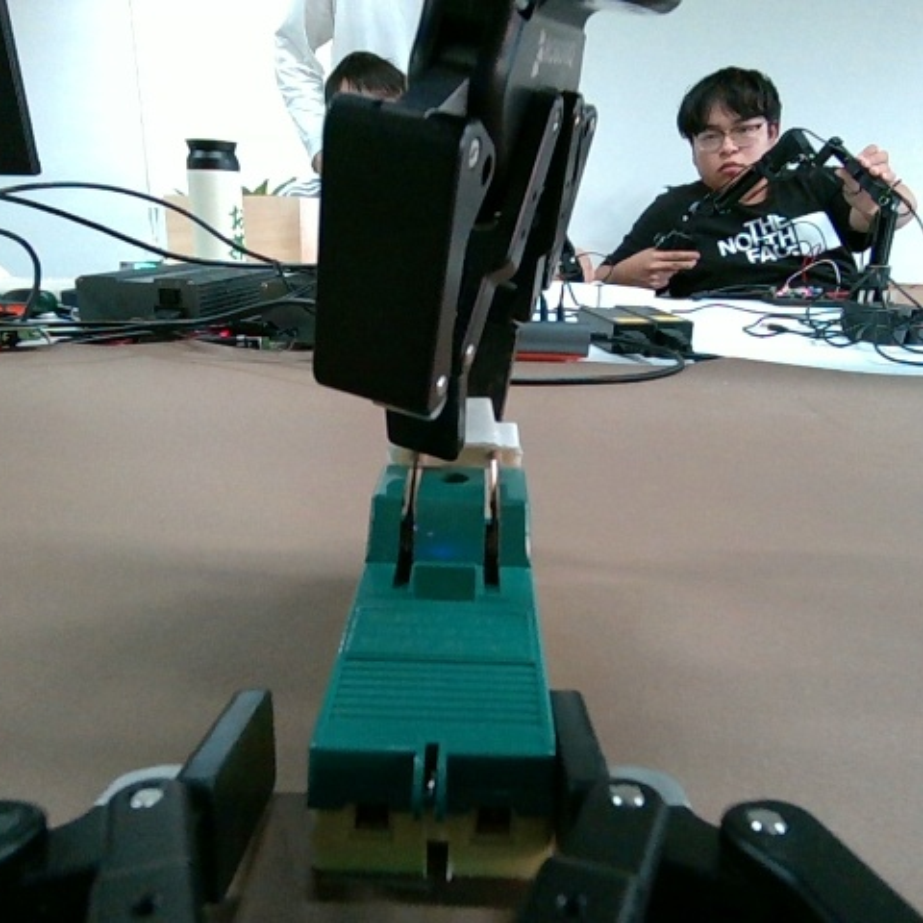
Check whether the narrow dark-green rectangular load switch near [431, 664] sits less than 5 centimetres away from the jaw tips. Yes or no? Yes.
